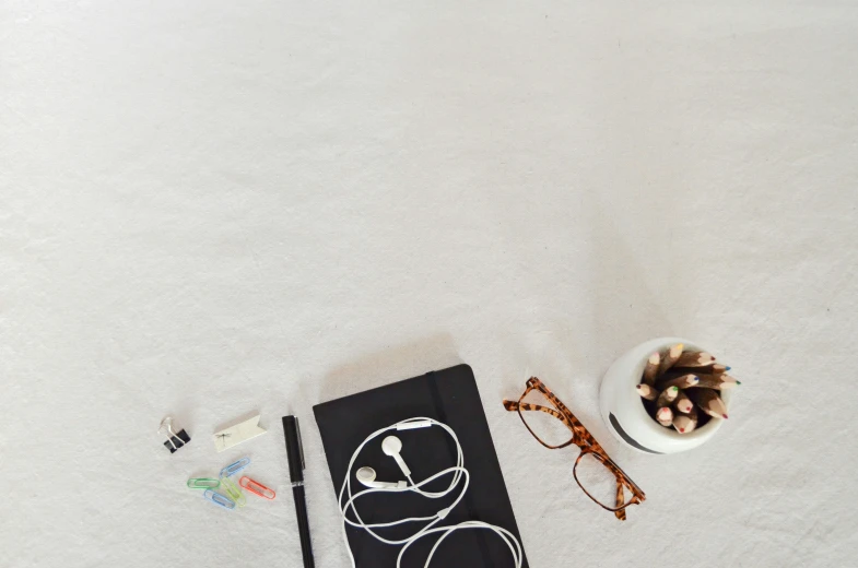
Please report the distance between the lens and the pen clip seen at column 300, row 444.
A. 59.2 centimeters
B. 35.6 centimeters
A.
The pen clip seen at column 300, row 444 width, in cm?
0.4 centimeters.
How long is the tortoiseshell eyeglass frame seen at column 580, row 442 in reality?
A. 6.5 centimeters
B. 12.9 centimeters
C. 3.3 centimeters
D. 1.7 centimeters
B.
